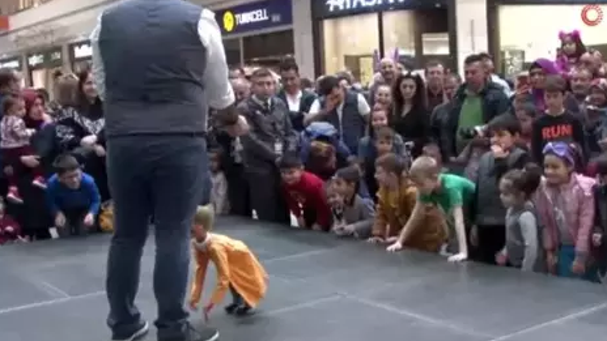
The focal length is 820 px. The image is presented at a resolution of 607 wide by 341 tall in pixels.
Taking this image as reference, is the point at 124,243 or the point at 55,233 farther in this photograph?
the point at 55,233

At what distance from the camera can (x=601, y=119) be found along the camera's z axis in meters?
6.24

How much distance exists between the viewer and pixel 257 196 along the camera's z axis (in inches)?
278

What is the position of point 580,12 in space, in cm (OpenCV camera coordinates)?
(516, -295, 1512)

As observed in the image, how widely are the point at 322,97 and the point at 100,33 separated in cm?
401

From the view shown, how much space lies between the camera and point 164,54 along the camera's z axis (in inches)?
128

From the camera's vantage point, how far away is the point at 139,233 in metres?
3.49

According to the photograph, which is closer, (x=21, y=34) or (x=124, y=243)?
(x=124, y=243)

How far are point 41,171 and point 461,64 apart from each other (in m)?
8.37

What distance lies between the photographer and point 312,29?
15.0 metres

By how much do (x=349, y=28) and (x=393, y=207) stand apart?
31.5ft

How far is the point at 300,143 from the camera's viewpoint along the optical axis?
6.71 m

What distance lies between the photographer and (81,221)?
22.9ft

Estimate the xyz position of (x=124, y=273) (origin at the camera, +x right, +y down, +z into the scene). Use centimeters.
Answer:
(-75, 43, 350)

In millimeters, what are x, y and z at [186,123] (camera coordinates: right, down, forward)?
(-470, -189, 3329)

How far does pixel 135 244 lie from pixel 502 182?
7.44ft

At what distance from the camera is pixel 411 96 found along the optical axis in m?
6.66

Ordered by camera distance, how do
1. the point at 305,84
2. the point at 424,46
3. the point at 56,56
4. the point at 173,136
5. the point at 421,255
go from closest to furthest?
the point at 173,136, the point at 421,255, the point at 305,84, the point at 424,46, the point at 56,56

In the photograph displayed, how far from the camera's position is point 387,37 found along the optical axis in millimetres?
14255

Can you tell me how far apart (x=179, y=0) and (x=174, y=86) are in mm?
366

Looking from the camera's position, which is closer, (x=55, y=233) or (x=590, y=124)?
(x=590, y=124)

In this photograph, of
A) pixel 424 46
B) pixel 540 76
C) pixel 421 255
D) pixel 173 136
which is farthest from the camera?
pixel 424 46

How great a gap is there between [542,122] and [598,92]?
153 cm
